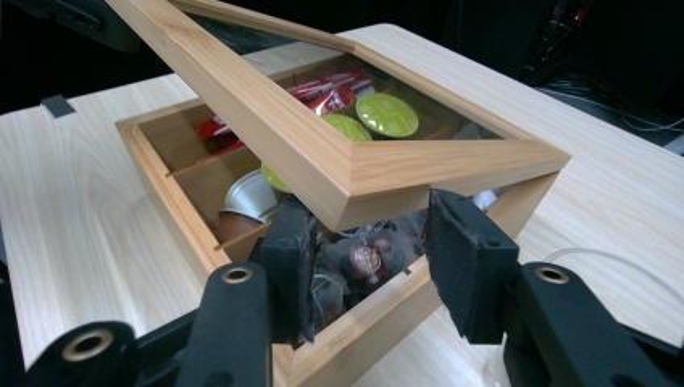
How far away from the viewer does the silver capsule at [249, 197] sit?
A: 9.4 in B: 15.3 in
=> A
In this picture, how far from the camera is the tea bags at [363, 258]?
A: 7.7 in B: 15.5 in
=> A
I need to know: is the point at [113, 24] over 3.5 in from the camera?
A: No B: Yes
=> B
